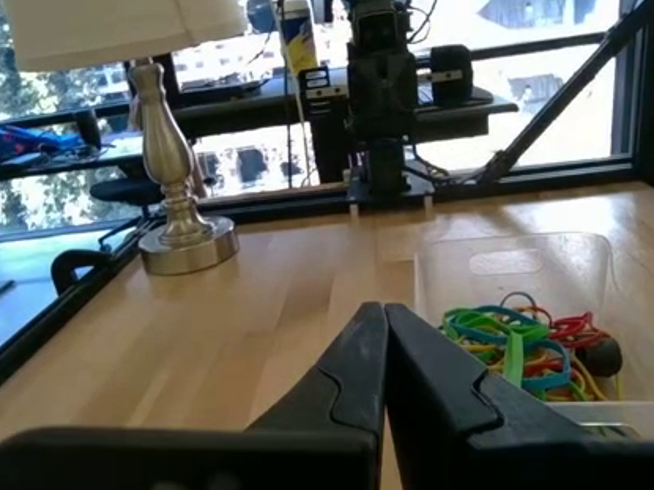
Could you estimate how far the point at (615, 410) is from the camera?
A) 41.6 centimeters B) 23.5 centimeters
B)

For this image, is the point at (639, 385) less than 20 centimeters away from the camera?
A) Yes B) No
B)

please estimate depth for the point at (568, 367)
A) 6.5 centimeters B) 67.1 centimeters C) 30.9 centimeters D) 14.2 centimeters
C)

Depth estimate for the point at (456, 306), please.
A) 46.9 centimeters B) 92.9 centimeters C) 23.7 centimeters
A)

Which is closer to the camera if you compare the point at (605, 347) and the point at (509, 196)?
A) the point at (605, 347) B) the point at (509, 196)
A)

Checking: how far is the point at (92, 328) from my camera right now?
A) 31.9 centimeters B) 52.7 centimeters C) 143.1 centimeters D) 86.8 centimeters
B)

